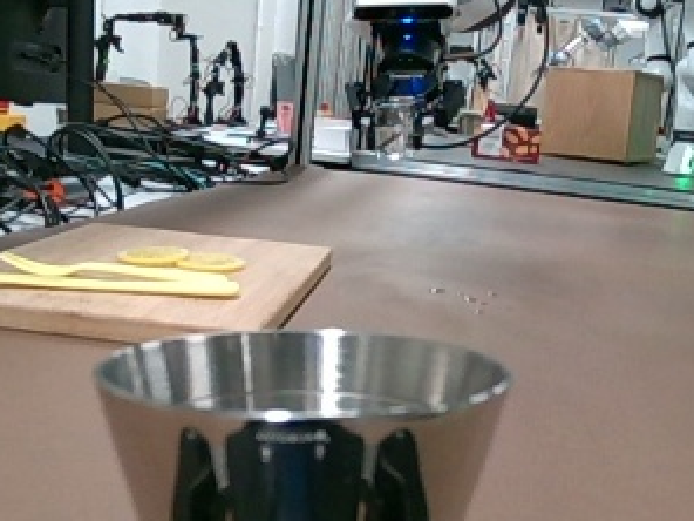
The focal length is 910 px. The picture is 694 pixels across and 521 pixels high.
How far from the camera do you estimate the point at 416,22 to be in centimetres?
100.9

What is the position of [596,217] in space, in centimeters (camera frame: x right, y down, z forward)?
(42.1, -7.2, 151.5)

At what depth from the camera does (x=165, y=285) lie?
2.107ft

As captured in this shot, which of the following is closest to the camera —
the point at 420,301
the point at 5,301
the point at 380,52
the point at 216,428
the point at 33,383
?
the point at 216,428

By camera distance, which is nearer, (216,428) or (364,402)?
(216,428)

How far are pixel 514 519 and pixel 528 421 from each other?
0.125 m

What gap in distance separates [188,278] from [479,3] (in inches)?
21.68

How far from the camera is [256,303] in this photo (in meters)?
0.632

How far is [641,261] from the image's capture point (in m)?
1.093

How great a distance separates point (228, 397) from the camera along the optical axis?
0.469 feet

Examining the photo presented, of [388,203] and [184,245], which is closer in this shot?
[184,245]

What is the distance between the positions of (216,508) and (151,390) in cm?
3.6

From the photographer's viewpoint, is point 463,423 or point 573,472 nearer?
point 463,423

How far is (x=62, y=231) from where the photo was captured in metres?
0.929

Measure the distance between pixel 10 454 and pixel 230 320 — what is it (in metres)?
0.204

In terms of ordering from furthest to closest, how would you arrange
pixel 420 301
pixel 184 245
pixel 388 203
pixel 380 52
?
pixel 388 203
pixel 380 52
pixel 184 245
pixel 420 301

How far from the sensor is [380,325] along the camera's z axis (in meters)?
0.668

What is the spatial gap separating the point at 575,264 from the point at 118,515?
767mm

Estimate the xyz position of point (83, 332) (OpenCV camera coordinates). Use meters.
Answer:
(-0.165, 0.045, 0.574)

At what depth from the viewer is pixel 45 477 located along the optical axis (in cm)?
37.8

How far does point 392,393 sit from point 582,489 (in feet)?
0.980

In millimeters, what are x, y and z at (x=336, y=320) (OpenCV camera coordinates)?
(-7, 45, 671)

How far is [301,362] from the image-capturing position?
15.3 cm
